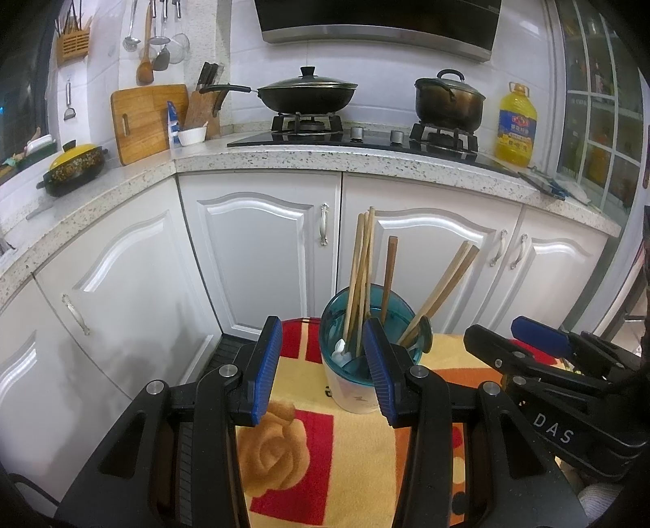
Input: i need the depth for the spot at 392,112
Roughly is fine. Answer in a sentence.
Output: The camera sees the spot at 392,112 at a depth of 86cm.
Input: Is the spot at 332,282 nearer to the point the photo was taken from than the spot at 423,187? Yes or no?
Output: No
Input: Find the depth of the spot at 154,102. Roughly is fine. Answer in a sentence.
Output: The spot at 154,102 sits 62cm from the camera.
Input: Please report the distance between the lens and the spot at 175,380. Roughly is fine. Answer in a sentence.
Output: From the viewpoint of this photo, the spot at 175,380 is 65cm away.
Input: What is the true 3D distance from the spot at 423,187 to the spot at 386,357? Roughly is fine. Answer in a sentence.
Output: Going straight from the spot at 423,187 to the spot at 386,357 covers 48cm.
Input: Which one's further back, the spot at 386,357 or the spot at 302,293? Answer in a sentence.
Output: Looking at the spot at 386,357 and the spot at 302,293, the one further back is the spot at 302,293.
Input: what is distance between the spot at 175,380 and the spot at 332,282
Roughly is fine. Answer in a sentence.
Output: The distance separating the spot at 175,380 and the spot at 332,282 is roughly 60cm.
